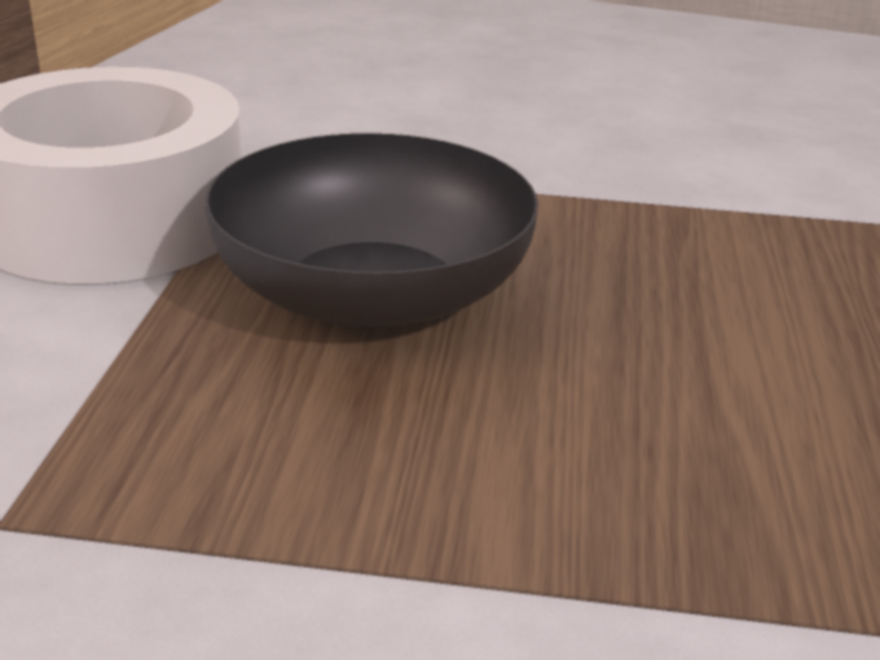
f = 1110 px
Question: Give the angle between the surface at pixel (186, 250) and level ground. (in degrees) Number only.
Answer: 90

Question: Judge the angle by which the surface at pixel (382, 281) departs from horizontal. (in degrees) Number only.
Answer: 89

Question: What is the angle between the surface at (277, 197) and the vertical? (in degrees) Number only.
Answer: 34

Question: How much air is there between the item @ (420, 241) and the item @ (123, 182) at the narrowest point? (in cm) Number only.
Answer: 0.7

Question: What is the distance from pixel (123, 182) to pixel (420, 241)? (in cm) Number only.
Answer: 12.0

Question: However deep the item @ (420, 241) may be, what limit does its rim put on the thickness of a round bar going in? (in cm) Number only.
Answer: 12.0

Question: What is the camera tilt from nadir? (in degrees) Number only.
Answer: 59

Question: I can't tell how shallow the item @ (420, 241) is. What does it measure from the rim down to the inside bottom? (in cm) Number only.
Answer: 3.7

